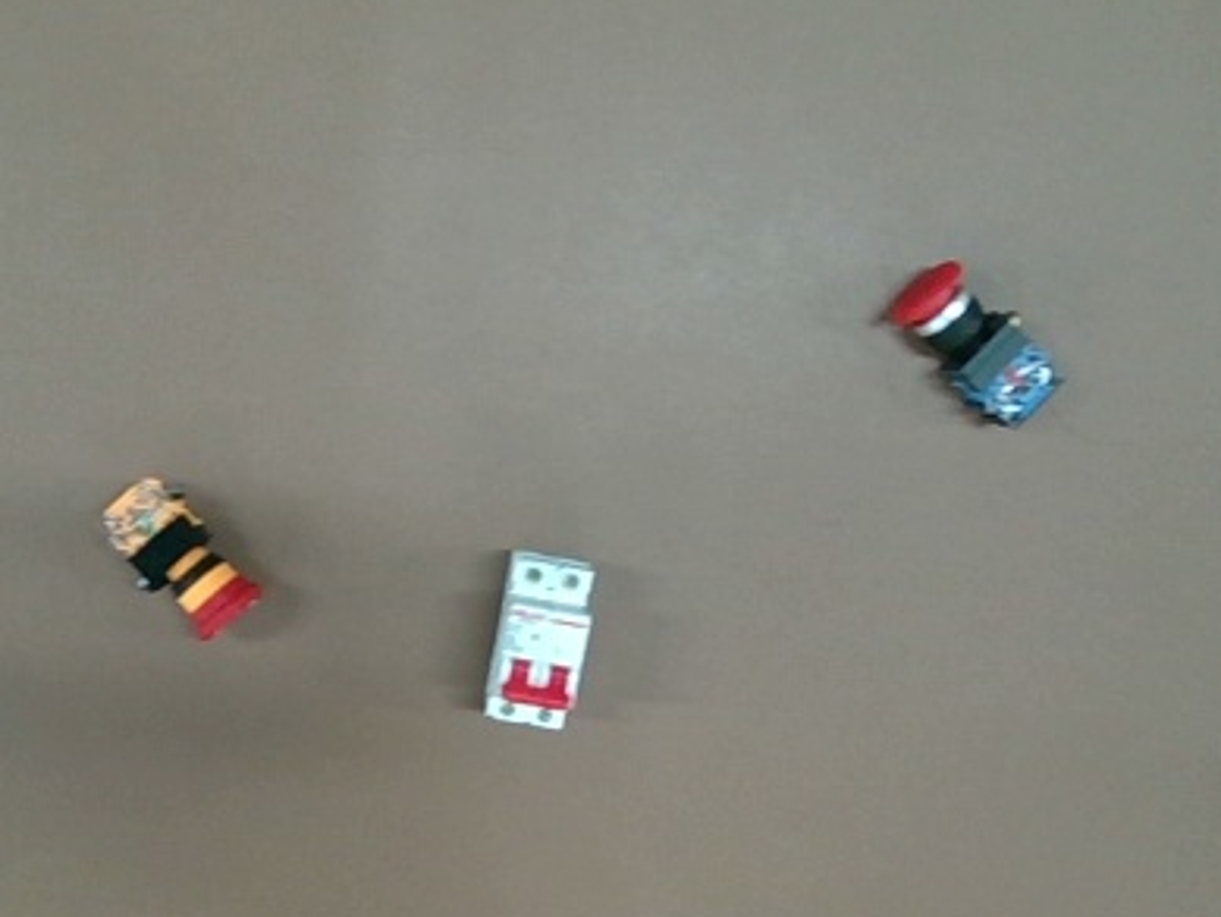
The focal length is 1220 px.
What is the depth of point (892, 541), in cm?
59.9
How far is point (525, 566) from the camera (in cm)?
55.7
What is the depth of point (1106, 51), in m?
0.558
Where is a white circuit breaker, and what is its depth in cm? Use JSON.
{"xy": [547, 598], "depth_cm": 55.3}
